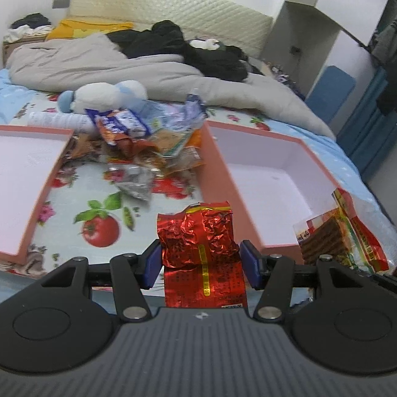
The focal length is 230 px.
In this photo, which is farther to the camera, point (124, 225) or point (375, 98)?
point (375, 98)

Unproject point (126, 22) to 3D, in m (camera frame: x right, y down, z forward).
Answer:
(-0.603, -1.429, 1.384)

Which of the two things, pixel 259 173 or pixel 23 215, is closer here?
pixel 23 215

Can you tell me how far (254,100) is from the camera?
0.846 meters

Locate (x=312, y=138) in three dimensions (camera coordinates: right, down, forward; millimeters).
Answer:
(512, -268, 917)

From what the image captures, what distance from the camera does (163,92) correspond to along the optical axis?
2.334 ft

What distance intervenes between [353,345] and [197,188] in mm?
475

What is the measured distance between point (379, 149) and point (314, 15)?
145.6 centimetres

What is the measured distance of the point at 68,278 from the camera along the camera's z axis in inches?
3.16

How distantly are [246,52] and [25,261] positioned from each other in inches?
85.71

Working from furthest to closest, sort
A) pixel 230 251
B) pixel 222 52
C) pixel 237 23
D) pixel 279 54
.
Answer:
pixel 279 54
pixel 237 23
pixel 222 52
pixel 230 251

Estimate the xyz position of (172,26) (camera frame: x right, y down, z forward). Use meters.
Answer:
(-0.156, -0.971, 1.019)

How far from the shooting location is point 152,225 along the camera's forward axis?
0.403 meters

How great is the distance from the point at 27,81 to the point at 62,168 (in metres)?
0.539

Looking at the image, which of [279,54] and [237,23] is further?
[279,54]

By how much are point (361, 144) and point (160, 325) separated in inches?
102.86

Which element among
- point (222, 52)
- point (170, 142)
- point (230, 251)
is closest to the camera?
point (230, 251)

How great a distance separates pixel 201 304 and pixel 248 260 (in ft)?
0.147

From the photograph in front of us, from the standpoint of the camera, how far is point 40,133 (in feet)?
1.491

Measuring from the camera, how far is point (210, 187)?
44.8 cm

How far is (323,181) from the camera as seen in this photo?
516 millimetres

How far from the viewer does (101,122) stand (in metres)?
0.466

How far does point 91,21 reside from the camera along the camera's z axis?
125.7cm
